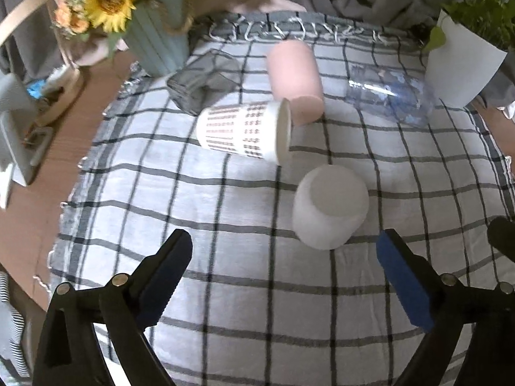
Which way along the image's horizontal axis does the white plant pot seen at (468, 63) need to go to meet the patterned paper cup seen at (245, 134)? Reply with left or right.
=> left
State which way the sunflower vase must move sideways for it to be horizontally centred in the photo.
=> right
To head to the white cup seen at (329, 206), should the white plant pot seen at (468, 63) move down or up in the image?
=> down
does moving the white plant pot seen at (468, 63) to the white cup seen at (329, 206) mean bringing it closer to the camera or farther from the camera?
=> closer
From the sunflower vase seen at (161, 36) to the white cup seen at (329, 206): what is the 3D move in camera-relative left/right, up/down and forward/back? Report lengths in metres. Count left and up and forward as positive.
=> (-0.235, -0.242, -0.125)
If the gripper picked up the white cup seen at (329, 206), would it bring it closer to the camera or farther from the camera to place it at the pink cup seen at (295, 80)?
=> farther
